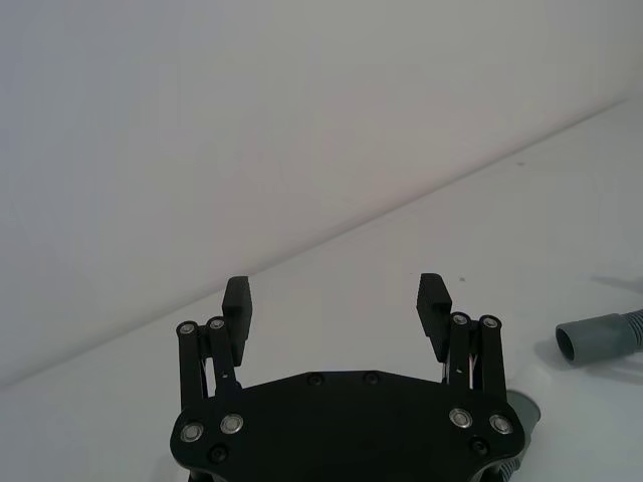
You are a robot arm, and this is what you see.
The cuff is approximately 26 millimeters in width.
Along the camera's viewing axis, the cuff is 249 millimeters out.
